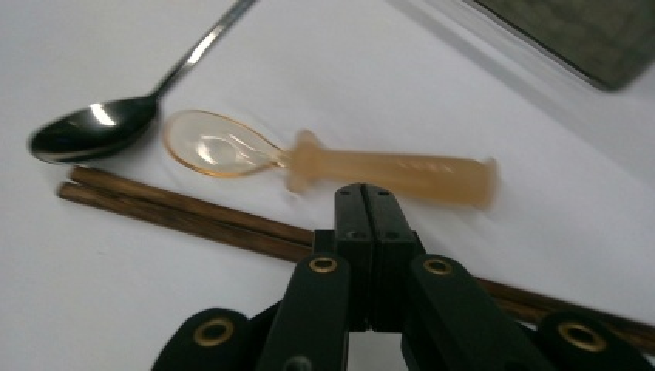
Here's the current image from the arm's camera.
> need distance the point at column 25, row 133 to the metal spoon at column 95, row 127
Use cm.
4.9 centimetres
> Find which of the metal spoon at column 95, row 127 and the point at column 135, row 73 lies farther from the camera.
the point at column 135, row 73
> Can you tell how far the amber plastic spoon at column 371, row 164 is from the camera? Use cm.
12.8 centimetres
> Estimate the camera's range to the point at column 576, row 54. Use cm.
15.6 centimetres
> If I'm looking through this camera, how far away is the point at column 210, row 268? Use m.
0.125 metres
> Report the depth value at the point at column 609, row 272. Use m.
0.127 metres
